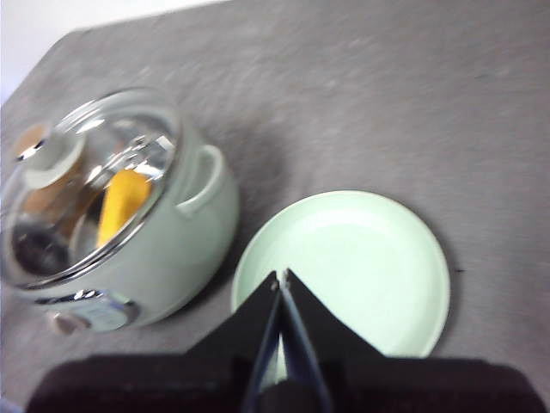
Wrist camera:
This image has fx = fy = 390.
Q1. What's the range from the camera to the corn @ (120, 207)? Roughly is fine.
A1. Relative to the camera, the corn @ (120, 207) sits at a depth of 424 millimetres.

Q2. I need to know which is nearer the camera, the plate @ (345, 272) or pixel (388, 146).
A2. Of the plate @ (345, 272) and pixel (388, 146), the shallower in depth is the plate @ (345, 272).

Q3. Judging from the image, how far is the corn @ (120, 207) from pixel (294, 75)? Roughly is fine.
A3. Pixel (294, 75) lies at a distance from the corn @ (120, 207) of about 323 millimetres.

